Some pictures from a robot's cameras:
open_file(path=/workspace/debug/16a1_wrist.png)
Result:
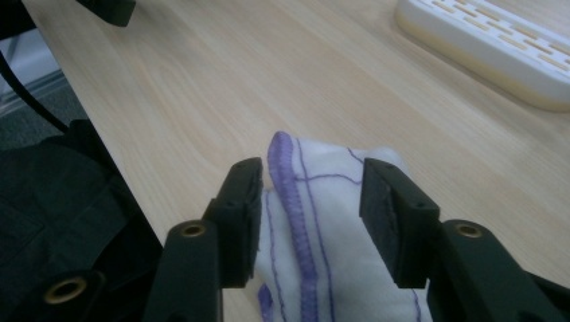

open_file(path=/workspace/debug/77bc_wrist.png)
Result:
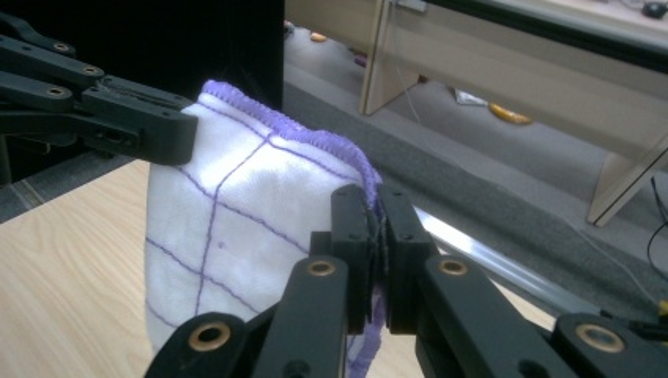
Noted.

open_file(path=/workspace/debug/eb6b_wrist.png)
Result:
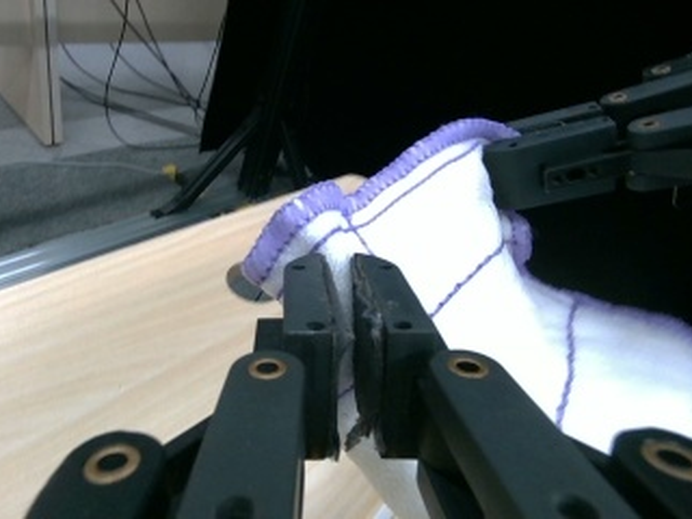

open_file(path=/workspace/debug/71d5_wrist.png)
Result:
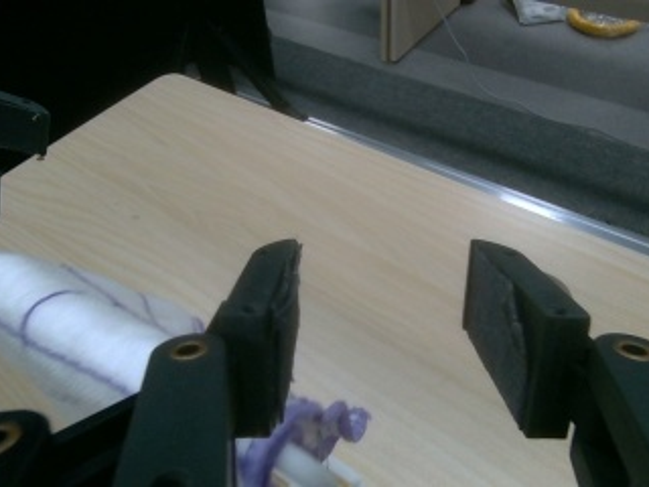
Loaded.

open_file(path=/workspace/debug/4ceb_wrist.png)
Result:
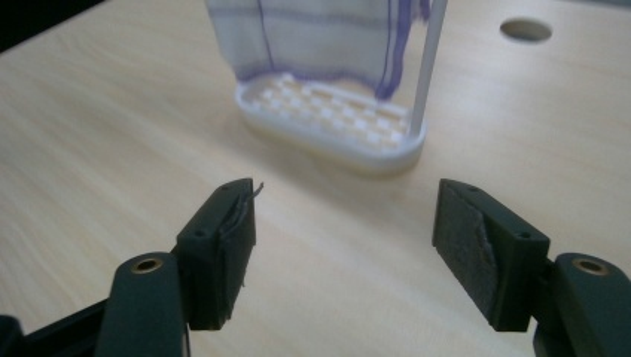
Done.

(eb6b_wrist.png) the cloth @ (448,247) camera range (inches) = 5
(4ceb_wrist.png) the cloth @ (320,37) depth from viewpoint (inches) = 8
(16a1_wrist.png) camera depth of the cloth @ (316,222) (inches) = 6
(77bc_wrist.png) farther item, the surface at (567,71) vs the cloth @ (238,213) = surface at (567,71)
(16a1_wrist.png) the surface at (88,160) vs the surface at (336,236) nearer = surface at (336,236)
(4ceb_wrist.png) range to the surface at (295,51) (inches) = 8
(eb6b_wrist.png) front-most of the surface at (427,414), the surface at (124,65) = surface at (427,414)
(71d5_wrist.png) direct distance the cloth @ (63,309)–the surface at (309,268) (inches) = 10
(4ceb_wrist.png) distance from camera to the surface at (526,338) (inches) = 7
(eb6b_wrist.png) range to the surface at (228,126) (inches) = 54
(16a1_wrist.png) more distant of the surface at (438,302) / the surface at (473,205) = surface at (473,205)
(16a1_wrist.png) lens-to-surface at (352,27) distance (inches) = 10
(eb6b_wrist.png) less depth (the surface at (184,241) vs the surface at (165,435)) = surface at (165,435)
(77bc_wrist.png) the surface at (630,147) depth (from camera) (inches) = 47
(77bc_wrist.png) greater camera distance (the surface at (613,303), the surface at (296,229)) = surface at (613,303)
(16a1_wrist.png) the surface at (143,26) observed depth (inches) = 10
